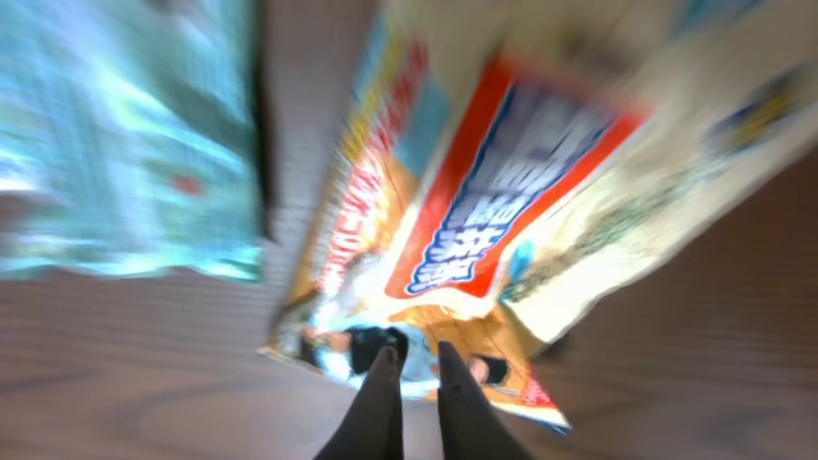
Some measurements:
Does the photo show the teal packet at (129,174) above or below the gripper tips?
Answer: In the photo, the teal packet at (129,174) is above the gripper tips.
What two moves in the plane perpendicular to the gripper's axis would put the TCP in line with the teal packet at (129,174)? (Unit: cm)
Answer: The sideways and vertical offset from the gripper's axis to the teal packet at (129,174) is 7.5 cm to the left and 3.8 cm up.
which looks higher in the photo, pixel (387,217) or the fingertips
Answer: In the photo, pixel (387,217) appears higher than the fingertips.
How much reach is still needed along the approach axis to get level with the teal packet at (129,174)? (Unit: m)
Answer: Looks like 0.035 m.
